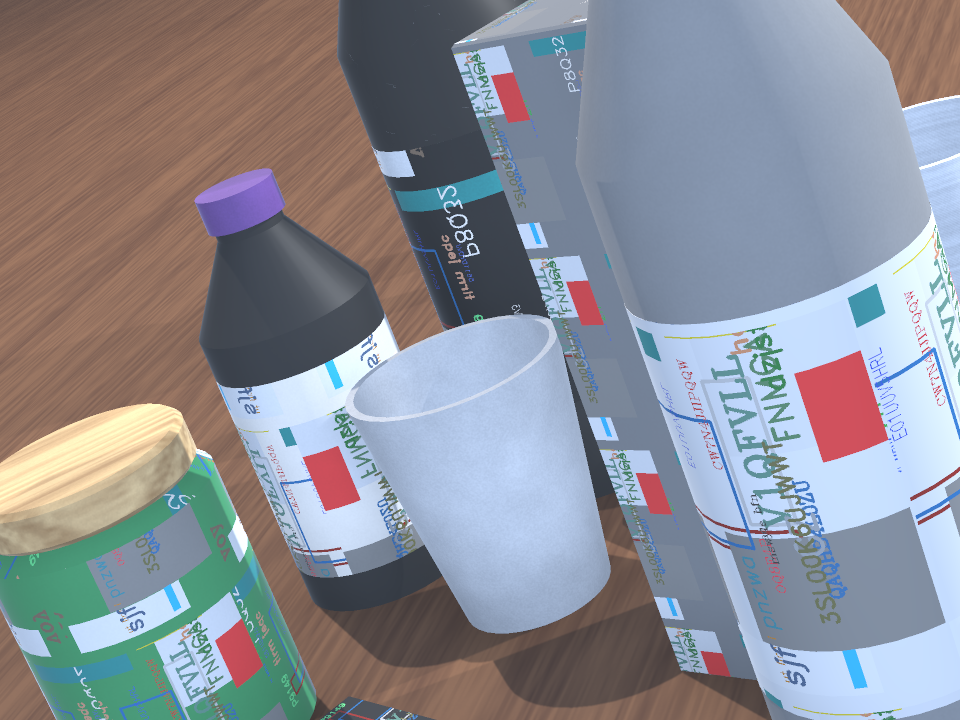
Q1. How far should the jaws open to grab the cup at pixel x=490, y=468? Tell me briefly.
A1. About 64 mm across.

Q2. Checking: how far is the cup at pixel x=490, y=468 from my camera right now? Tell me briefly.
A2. 634 mm, roughly.

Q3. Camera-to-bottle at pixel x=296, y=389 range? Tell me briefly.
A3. That's 692 mm.

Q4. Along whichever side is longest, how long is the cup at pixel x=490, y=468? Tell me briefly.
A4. About 110 mm.

